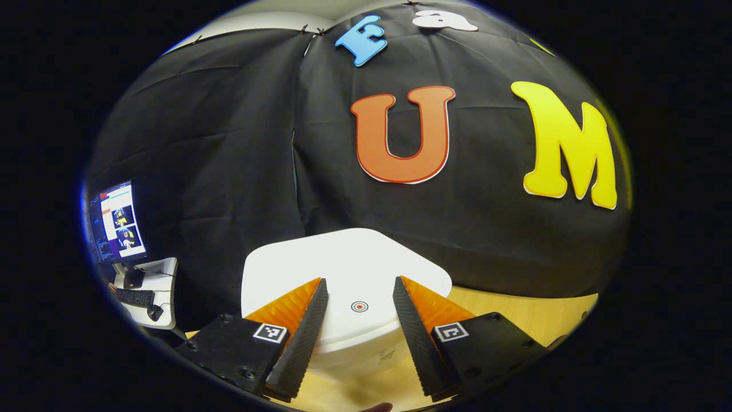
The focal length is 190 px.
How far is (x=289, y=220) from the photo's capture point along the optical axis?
69.3cm

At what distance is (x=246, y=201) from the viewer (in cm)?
57.6

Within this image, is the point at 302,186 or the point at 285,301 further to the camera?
the point at 302,186

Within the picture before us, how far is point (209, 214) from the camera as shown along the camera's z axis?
1.634ft

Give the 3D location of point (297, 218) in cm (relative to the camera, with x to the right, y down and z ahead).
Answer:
(-27.9, 3.6, 71.2)

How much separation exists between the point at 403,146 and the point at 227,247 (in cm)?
74.2

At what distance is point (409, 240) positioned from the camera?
475 millimetres

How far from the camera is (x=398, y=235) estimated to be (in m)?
0.490

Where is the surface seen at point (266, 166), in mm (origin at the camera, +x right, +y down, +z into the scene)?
(-371, -188, 592)

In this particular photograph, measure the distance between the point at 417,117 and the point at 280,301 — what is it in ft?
1.600

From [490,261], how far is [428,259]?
0.170 m

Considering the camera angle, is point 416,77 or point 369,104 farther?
point 369,104

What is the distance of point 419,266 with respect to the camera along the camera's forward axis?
0.614 feet

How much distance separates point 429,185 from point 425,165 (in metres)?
0.054

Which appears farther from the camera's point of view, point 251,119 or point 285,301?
point 251,119

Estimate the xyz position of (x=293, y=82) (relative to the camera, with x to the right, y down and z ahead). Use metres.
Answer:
(-0.305, -0.612, 0.540)

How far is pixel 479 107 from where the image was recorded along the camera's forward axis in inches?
11.43

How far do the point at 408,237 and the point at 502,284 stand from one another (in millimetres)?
318

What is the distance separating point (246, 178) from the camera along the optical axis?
0.559 meters

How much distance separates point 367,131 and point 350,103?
0.506 feet

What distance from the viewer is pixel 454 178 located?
37.4 cm

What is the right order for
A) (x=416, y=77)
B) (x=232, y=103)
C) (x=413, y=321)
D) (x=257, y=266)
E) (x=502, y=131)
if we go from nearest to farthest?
1. (x=413, y=321)
2. (x=257, y=266)
3. (x=502, y=131)
4. (x=416, y=77)
5. (x=232, y=103)

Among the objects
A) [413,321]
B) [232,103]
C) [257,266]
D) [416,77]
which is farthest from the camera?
[232,103]
